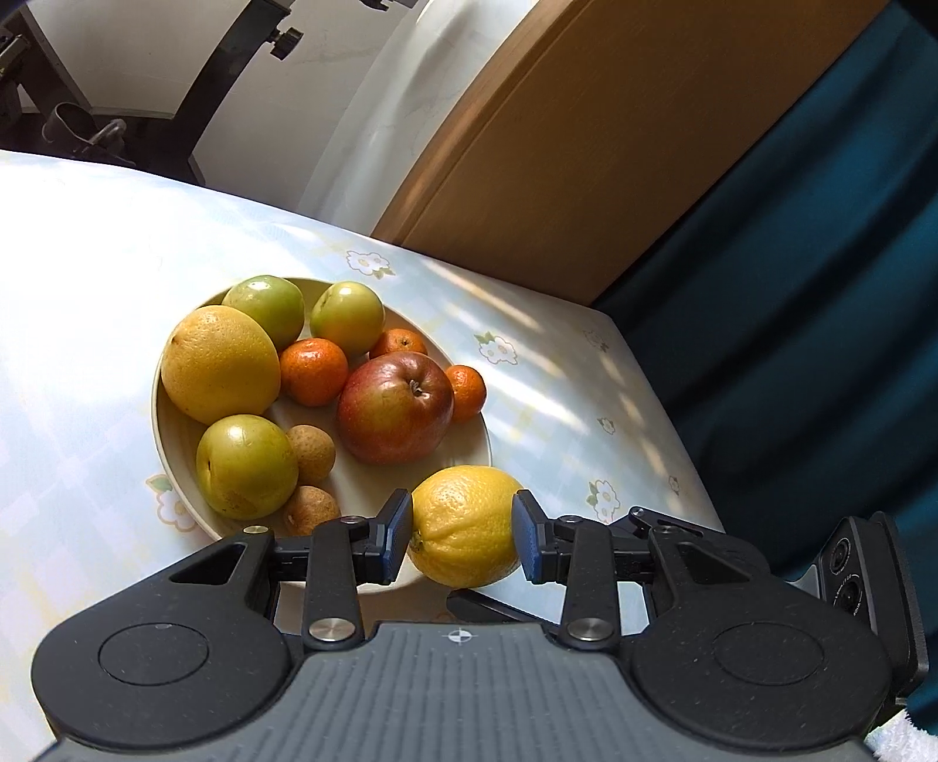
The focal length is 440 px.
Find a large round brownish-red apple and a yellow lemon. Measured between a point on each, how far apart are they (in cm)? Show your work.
Large round brownish-red apple: at (396, 403), depth ≈ 20.8 cm
Yellow lemon: at (461, 541), depth ≈ 15.2 cm
Offset in the image plane ≈ 5.8 cm
Depth offset = 20.8 − 15.2 = 5.6 cm
Straight-line distance = √(offset in the image plane² + depth offset²) = √(5.8² + 5.6²) = 8.1 cm
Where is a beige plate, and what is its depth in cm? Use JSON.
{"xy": [359, 487], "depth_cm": 23.0}
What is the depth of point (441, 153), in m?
0.38
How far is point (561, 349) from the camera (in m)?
0.47
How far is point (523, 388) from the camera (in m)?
0.38
